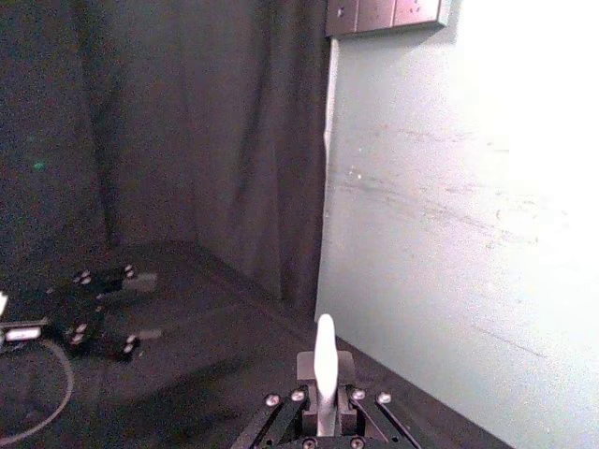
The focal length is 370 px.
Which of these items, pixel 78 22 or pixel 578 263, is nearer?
pixel 578 263

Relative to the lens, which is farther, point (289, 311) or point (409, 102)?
point (409, 102)

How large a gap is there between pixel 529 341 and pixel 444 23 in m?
0.575

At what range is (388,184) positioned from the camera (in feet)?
2.601

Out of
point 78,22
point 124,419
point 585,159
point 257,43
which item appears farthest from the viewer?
point 257,43

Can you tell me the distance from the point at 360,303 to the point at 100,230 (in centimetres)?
61.2

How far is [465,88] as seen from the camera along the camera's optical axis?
64.5cm

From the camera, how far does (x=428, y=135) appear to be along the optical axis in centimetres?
70.9

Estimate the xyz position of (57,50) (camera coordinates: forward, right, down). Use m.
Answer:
(0.631, -0.417, -0.302)

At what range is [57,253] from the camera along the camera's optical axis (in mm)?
740

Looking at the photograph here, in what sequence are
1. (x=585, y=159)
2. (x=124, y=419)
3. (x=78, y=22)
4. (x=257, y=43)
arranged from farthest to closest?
(x=257, y=43) > (x=78, y=22) > (x=585, y=159) > (x=124, y=419)

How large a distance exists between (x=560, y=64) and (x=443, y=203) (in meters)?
0.280

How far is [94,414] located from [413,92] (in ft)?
2.349

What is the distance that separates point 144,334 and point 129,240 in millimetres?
535

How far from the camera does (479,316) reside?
2.256 ft

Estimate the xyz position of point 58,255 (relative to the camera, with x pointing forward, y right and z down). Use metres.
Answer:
(0.741, -0.488, 0.062)

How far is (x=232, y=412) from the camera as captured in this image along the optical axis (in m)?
0.390

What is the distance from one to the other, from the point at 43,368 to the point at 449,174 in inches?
27.22

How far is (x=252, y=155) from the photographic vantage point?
34.02 inches

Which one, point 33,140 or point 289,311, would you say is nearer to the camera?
point 289,311

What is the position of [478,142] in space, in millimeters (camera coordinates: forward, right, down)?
(643, 315, -145)

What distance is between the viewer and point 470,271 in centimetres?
68.9

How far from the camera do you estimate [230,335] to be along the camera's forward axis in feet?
1.718
